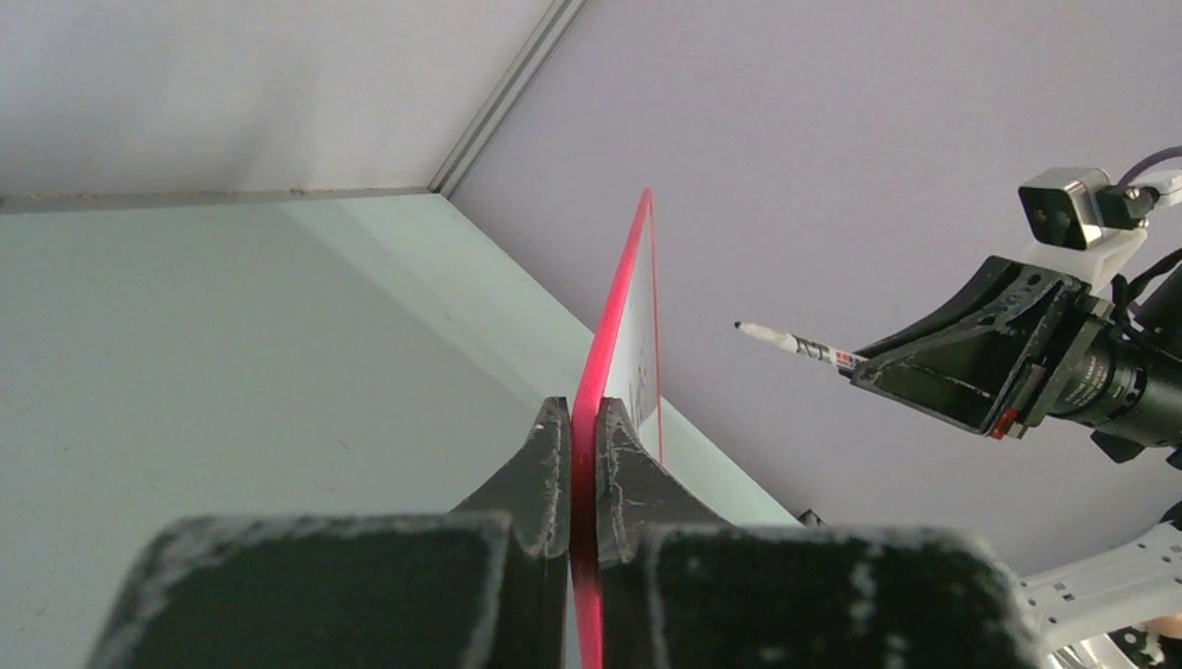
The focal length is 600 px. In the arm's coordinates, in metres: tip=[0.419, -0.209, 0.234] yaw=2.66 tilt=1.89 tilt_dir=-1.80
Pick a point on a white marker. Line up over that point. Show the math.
White marker: at (793, 342)
Where the gripper would land: (588, 411)
Offset right in the picture ≈ 0.145 m
Offset up in the picture ≈ 0.197 m
Picture right, in the arm's axes = (cos(yaw), sin(yaw)) = (cos(2.66), sin(2.66)) = (-0.886, 0.463)
Picture up, in the arm's axes = (-sin(yaw), cos(yaw)) = (-0.463, -0.886)
Move = offset right * picture right + offset up * picture up = 0.145 * (-0.886, 0.463) + 0.197 * (-0.463, -0.886) = (-0.220, -0.107) m
Target = tip + move = (0.419, -0.209) + (-0.220, -0.107) = (0.199, -0.316) m
Length of the move = sqrt((-0.220)^2 + (-0.107)^2) = 0.245 m
Lined up to begin with (within 0.02 m)? 0.245 >= 0.02, so no
